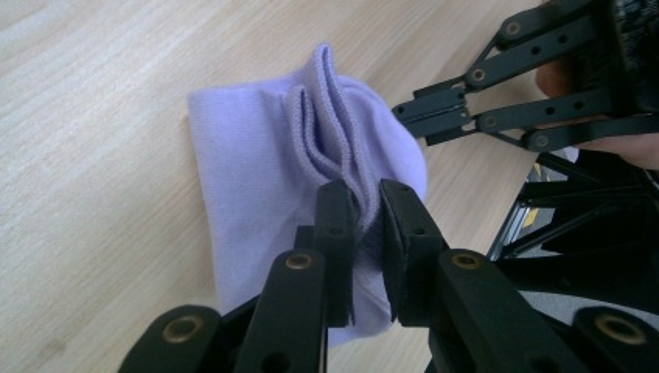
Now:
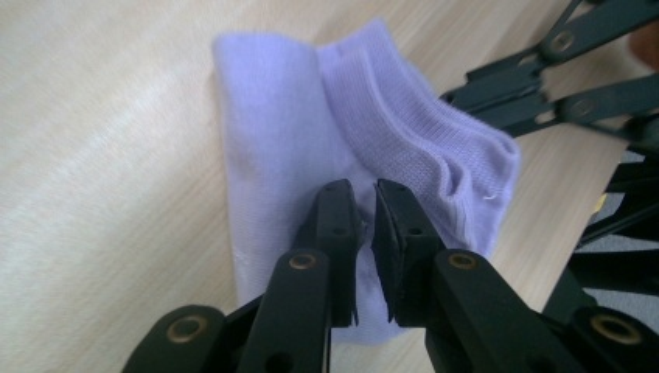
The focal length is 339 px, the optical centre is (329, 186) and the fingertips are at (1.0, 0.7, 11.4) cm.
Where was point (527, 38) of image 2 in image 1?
[461, 68]
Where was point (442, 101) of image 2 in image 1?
[392, 112]
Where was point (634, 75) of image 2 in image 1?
[534, 99]
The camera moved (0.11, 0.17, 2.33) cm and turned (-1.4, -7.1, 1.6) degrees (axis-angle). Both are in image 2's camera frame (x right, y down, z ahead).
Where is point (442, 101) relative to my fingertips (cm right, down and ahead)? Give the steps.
Same point in image 1: (392, 112)
Lens distortion: small
Without the rotation = (392, 112) rotated by (1.4, 7.1, -1.6) degrees = (435, 98)
Parallax in x = 435 − 442 = -7 px, too small to triangulate
Depth ≈ 11.9 cm
Right of the camera = (x − centre x) × depth / focal length = (442 − 329) × 11.9 / 339 = 4.0 cm
Down from the camera = (y − centre y) × depth / focal length = (101 − 186) × 11.9 / 339 = -3.0 cm
Offset = (right, down, depth) − fingertips = (4.0, -3.0, 11.9) − (1.0, 0.7, 11.4) = (3.0, -3.7, 0.5) cm
Would closing now pinch that exact spot? no
